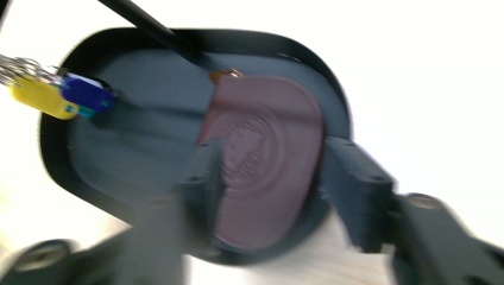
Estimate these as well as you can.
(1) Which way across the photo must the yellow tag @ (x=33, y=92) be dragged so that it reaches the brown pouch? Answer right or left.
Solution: right
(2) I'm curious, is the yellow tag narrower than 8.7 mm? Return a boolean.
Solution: false
